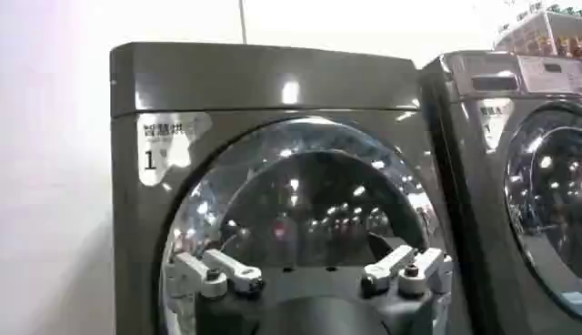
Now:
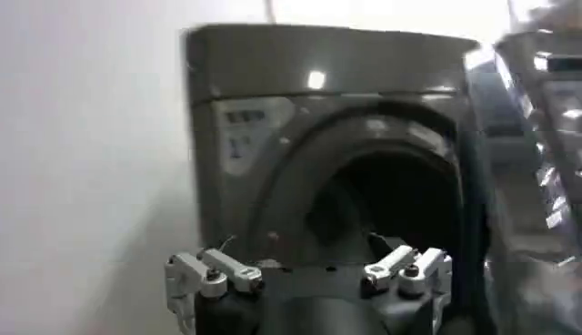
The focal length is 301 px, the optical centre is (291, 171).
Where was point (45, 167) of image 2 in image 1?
[11, 169]
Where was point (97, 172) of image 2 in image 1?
[64, 175]
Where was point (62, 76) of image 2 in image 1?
[33, 81]
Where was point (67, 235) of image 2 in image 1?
[30, 235]
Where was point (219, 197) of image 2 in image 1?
[132, 203]
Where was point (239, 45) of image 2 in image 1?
[163, 62]
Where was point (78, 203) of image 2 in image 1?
[43, 204]
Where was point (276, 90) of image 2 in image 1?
[197, 105]
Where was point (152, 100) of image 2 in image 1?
hidden
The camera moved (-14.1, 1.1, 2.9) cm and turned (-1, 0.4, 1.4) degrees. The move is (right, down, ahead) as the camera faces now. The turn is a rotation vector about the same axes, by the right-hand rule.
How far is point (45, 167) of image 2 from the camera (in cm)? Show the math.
Same point in image 1: (11, 169)
Lens distortion: small
Without the rotation = (11, 169) rotated by (1, -0.4, -1.4) degrees = (7, 171)
Shift in x = 7 - 45 = -38 px
Pixels from centre = 7 - 291 = -284 px
Depth = (focal length * move right - pixels from centre * move ahead) / shift = (301 * (-14.1) - (-284) * 2.9) / (-38) = (-4244.1 - (-823.6)) / (-38) = -3420.5 / (-38) = 90.0 cm
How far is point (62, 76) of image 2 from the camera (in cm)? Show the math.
Same point in image 1: (33, 81)
Lens distortion: small
Without the rotation = (33, 81) rotated by (1, -0.4, -1.4) degrees = (26, 81)
Shift in x = 26 - 62 = -36 px
Pixels from centre = 26 - 291 = -265 px
Depth = (focal length * move right - pixels from centre * move ahead) / shift = (301 * (-14.1) - (-265) * 2.9) / (-36) = (-4244.1 - (-768.5)) / (-36) = -3475.6 / (-36) = 96.5 cm
